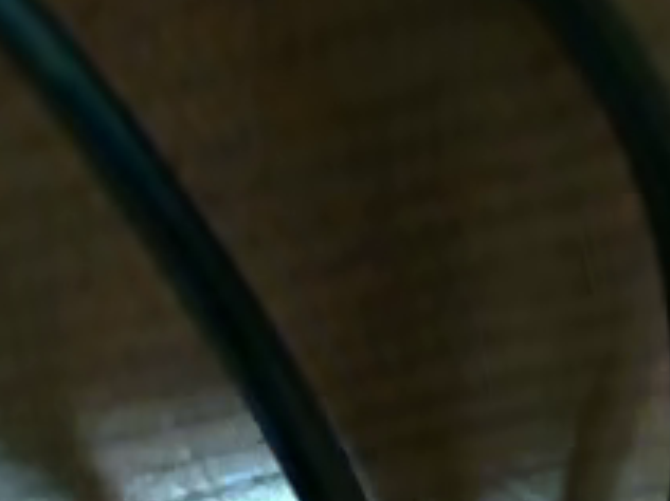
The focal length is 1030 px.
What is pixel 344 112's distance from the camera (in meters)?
0.085

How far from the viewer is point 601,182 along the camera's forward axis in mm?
88

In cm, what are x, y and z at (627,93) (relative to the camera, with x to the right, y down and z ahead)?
(2.3, -1.2, 8.4)

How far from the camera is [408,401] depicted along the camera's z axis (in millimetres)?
93

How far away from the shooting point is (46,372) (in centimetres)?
9.0

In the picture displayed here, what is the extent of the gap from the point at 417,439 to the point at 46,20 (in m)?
0.048

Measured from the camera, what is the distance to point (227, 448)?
0.093 m

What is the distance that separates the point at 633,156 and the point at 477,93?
0.014 metres

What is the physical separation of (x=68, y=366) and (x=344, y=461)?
2.6 cm

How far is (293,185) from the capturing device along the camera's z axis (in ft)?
0.283

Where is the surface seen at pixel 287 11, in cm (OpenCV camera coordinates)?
(-0.4, -1.8, 8.2)

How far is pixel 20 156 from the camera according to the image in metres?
0.084

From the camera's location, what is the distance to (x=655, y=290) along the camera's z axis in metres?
0.091

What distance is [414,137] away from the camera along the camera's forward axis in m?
0.086

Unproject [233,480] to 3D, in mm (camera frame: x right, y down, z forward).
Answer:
(-10, 21, 94)
